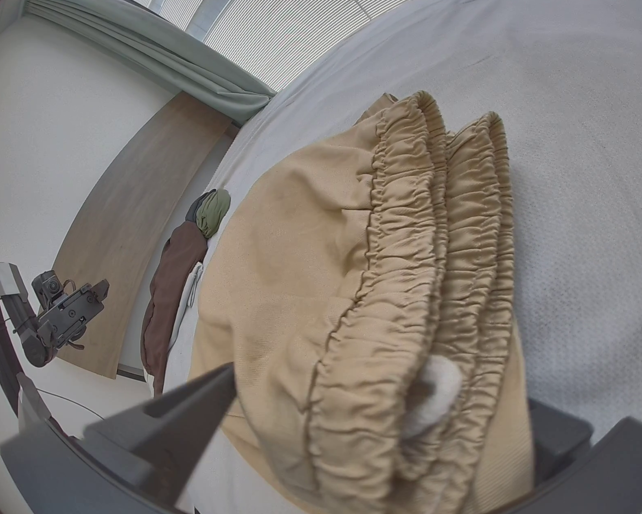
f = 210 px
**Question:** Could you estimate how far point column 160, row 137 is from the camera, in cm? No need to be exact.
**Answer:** 86 cm

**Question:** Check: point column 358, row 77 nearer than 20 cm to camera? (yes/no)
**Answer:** no

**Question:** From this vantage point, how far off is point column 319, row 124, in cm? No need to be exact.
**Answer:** 26 cm

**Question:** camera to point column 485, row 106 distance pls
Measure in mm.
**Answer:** 90 mm

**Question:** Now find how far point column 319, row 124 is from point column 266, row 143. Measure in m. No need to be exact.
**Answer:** 0.22 m

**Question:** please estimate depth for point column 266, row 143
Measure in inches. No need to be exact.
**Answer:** 17 in

